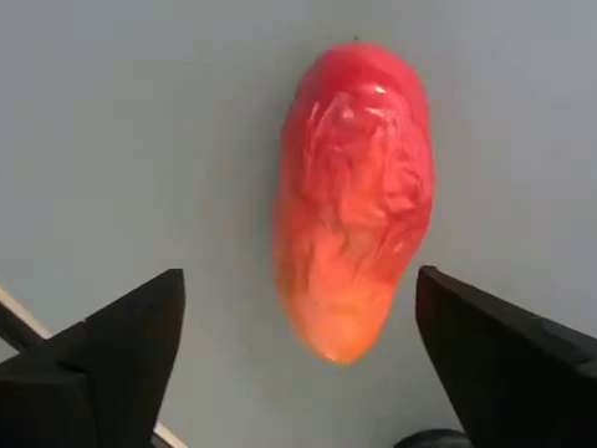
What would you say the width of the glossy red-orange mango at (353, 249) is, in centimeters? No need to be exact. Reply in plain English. The physical width of the glossy red-orange mango at (353, 249) comes out to 6 cm.
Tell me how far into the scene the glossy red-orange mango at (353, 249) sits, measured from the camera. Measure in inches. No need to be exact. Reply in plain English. In this image, the depth of the glossy red-orange mango at (353, 249) is roughly 6 in.
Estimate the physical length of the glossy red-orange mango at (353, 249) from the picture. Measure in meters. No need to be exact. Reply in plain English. A ruler laid along the glossy red-orange mango at (353, 249) would read about 0.12 m.
